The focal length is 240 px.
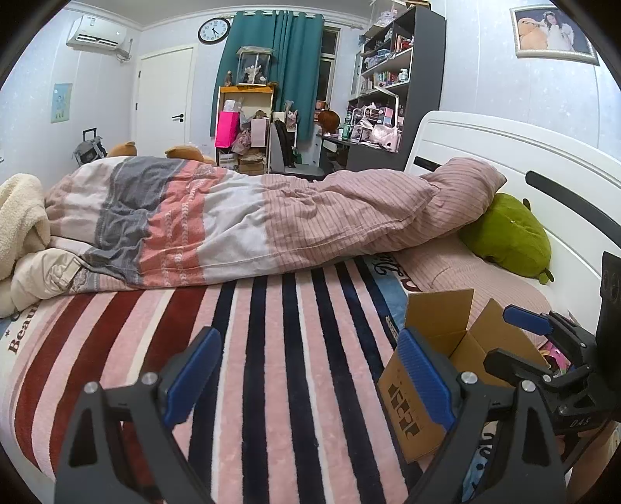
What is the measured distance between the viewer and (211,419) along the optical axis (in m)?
0.25

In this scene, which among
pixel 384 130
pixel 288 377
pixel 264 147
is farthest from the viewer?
pixel 264 147

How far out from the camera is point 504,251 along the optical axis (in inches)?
20.02

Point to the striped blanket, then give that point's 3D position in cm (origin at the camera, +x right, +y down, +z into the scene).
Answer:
(272,349), at (-6.3, 14.7, 38.0)

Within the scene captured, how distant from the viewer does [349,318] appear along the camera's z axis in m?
0.47

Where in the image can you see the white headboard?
[505,155]

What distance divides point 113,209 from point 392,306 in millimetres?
743

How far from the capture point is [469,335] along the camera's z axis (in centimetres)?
30.2

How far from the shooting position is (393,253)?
681 mm

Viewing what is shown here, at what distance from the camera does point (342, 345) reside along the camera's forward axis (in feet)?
1.33

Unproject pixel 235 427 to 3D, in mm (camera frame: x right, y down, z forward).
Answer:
(-99, 219, 251)

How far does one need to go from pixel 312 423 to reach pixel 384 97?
2223 millimetres

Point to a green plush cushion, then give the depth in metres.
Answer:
(509, 237), 0.491 metres

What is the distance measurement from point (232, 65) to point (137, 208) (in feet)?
8.20

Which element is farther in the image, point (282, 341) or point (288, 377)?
point (282, 341)

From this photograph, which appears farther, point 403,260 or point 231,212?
point 403,260

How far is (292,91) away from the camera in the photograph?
217.5 cm

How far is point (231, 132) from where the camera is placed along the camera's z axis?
2.12 m

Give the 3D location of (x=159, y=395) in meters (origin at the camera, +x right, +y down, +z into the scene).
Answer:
(-0.054, 0.048, 0.063)

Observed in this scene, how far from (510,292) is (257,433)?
59.5 centimetres

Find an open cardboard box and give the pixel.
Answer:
[411,399]
